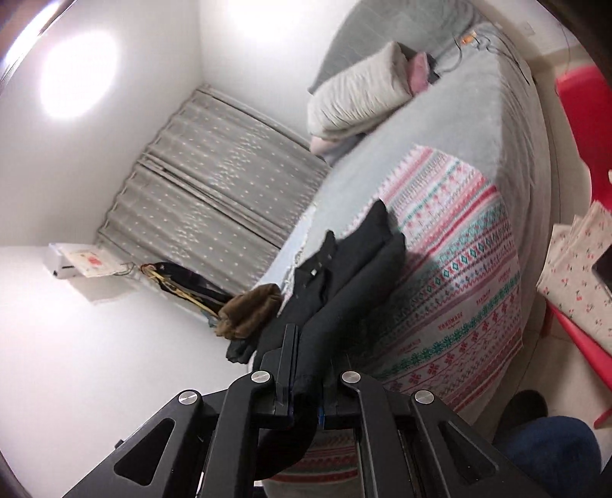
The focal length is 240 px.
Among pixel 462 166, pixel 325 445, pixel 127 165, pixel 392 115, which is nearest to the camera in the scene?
pixel 325 445

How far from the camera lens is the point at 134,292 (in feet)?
6.75

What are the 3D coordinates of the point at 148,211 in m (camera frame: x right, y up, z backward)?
(-1.878, 0.485, -2.368)

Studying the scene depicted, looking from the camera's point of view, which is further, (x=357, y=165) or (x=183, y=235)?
(x=183, y=235)

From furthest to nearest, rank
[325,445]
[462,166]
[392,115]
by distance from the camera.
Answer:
[392,115], [462,166], [325,445]

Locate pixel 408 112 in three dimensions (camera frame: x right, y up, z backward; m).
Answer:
(0.506, 0.695, -0.968)

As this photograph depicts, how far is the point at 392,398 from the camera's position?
0.221 feet

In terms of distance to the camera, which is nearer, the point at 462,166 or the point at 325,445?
the point at 325,445

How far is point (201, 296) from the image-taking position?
234.4 centimetres

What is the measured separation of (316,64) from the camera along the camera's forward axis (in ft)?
5.79

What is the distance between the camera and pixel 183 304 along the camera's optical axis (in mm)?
2426

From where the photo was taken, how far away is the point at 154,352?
144.7 centimetres

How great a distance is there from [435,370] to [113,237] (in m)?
3.28

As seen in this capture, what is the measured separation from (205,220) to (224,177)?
0.58 m

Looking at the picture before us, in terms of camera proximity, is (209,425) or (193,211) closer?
(209,425)

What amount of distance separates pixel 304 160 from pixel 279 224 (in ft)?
3.01

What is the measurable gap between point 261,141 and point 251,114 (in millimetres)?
472

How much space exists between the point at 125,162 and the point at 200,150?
1003 mm

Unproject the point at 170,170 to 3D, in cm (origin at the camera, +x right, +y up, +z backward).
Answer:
(-163.6, 99.1, -244.5)

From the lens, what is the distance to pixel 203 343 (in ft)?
6.68

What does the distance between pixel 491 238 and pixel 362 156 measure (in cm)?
108.0

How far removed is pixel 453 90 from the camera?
2.018ft

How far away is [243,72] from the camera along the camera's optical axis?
86.40 inches
